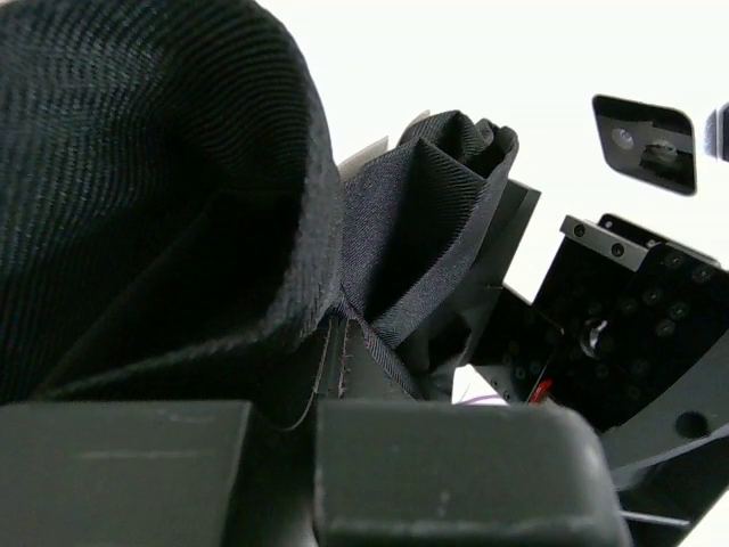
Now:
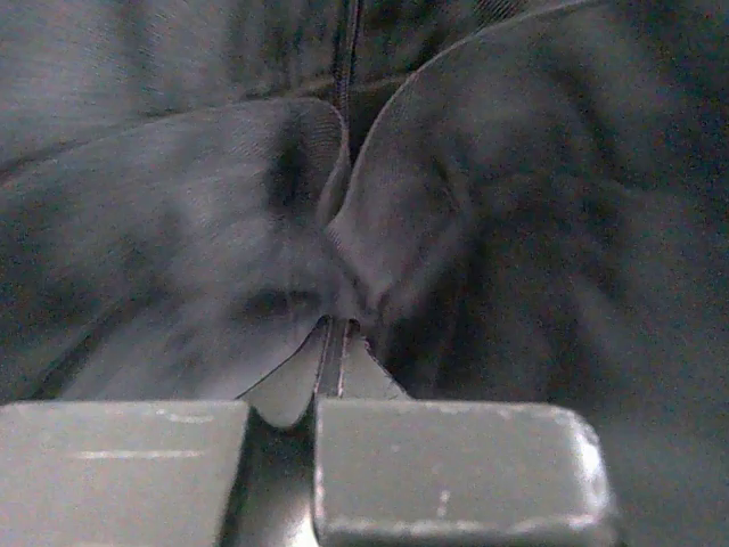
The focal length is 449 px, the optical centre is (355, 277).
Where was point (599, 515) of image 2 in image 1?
on the gripper
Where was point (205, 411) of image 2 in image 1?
on the gripper
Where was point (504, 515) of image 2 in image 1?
on the gripper
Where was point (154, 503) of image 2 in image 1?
on the gripper
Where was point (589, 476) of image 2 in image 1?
on the gripper
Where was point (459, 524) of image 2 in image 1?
on the gripper
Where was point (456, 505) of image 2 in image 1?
on the gripper
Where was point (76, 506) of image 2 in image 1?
on the gripper
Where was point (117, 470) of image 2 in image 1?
on the gripper
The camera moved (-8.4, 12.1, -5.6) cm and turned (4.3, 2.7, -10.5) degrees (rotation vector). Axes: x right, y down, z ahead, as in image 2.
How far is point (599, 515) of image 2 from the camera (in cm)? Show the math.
Same point in image 1: it moves with the camera, so can't triangulate
Depth ~ 2.9 cm
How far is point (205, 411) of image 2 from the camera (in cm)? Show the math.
Same point in image 1: it moves with the camera, so can't triangulate
Depth ~ 3.4 cm
